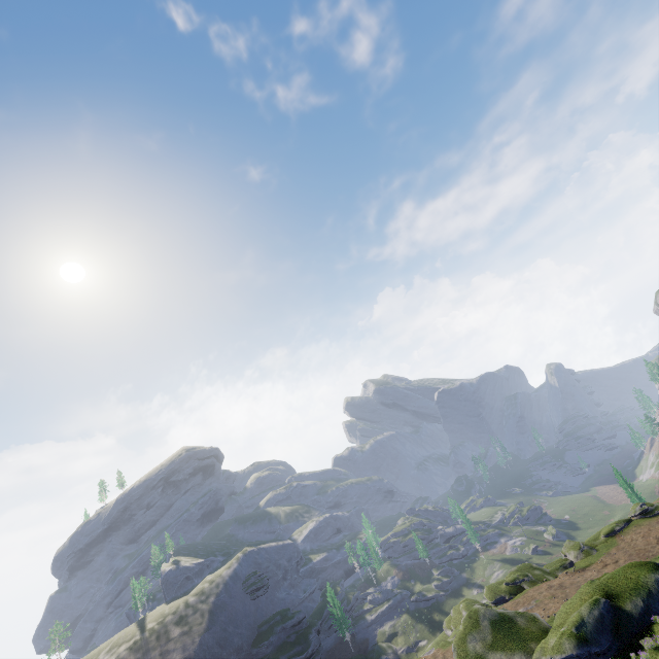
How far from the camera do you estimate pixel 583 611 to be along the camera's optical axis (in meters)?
26.6

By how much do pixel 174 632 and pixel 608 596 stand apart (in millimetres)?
93604

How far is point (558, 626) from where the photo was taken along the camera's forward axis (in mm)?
27656

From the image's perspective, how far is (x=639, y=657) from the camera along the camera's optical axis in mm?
23203

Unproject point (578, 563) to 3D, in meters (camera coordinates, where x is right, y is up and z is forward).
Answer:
(38.49, -36.26, 51.00)

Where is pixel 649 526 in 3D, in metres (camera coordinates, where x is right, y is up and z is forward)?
(50.58, -31.19, 52.12)

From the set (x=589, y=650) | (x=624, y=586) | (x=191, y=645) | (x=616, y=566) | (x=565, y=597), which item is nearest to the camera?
(x=589, y=650)

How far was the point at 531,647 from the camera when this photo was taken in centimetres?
2870

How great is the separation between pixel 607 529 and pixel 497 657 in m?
41.4

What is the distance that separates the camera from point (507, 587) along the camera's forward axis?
4866 cm

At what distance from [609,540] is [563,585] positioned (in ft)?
52.1

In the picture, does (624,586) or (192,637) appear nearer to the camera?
(624,586)

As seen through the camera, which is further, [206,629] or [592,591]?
[206,629]

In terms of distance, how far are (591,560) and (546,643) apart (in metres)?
32.7

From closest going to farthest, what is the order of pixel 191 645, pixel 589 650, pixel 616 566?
pixel 589 650 → pixel 616 566 → pixel 191 645

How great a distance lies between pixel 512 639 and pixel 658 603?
39.4 ft

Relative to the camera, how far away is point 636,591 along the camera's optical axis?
2612 centimetres

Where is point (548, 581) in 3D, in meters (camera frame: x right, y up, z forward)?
(31.75, -36.53, 47.81)

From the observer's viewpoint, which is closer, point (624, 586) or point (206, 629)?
point (624, 586)

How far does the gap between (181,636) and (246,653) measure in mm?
15771

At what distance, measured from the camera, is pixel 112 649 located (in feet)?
255

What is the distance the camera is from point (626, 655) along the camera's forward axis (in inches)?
947

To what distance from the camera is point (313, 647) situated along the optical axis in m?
77.9
